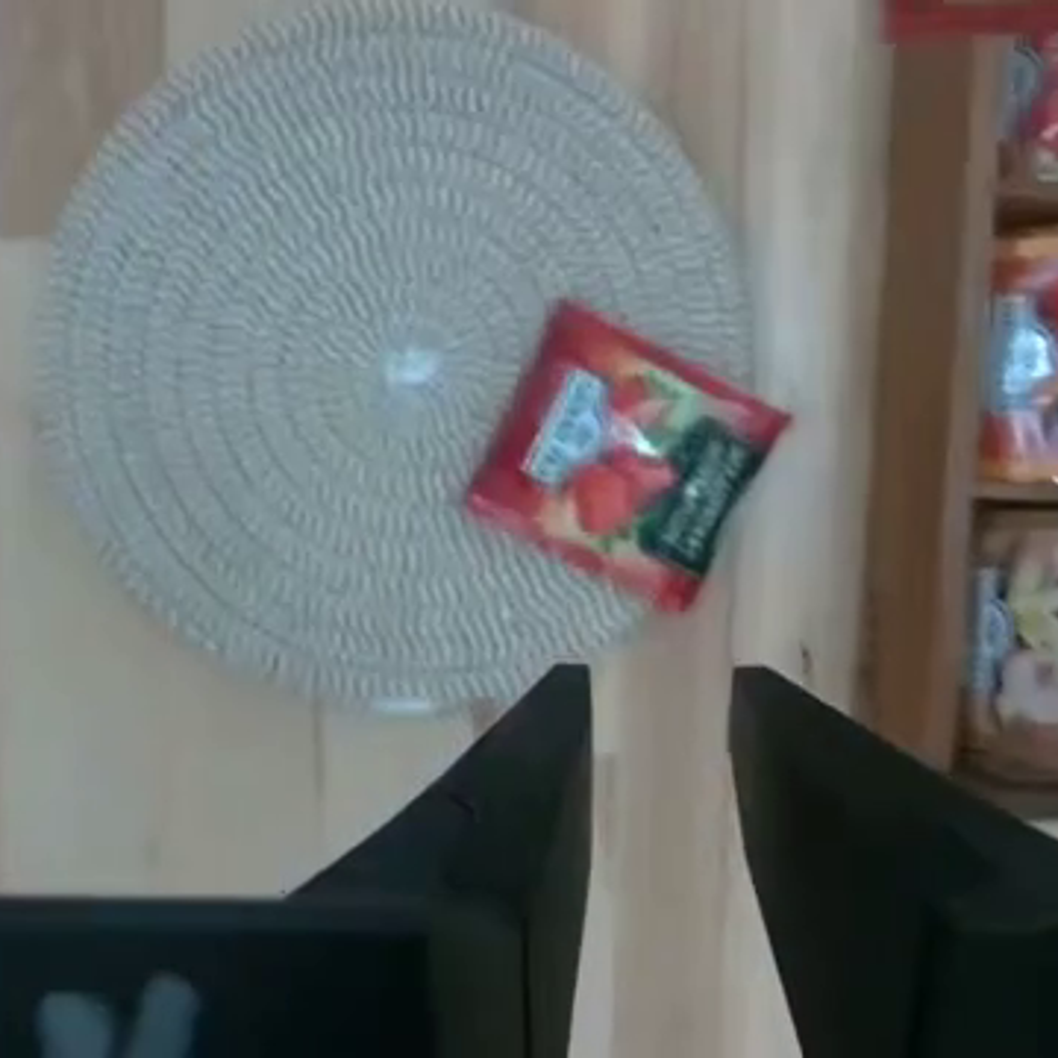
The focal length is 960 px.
Is the red strawberry tea sachet at (636, 442) small enough across to fit a 100 mm opening? (yes/no)
Yes
Checking: how far is the red strawberry tea sachet at (636, 442) from my camera right now? Roughly is fine.
The red strawberry tea sachet at (636, 442) sits about 268 mm away.
